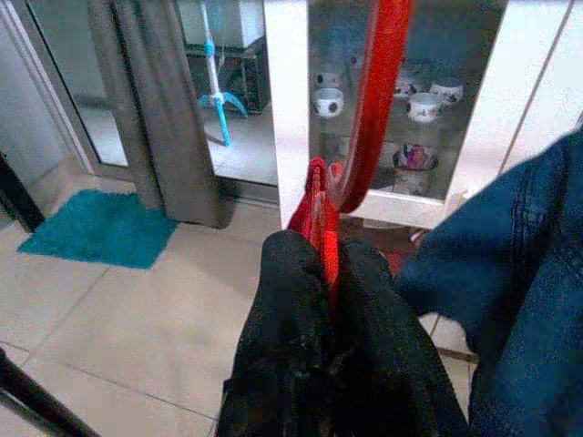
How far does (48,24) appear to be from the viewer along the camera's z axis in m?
1.17

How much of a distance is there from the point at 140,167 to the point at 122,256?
1.017 ft

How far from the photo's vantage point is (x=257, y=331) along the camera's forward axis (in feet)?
0.20

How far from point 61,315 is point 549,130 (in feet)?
4.02

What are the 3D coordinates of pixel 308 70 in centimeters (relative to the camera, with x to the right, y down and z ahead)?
(2.2, -22.0, 56.0)

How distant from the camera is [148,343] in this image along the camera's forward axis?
973mm

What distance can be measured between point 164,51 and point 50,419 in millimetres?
796

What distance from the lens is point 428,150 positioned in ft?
2.32

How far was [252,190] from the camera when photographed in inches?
52.45

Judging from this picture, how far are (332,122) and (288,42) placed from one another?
162mm

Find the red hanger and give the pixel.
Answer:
(368, 109)

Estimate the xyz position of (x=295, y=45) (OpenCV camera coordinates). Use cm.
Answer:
(0.3, -24.6, 53.5)

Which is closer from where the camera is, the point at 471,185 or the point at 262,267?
the point at 262,267

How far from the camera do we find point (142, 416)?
33.31 inches

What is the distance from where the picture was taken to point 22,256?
1229 mm

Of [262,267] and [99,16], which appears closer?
[262,267]

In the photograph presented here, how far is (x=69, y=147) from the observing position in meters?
1.46

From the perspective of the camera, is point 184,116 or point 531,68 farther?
point 184,116
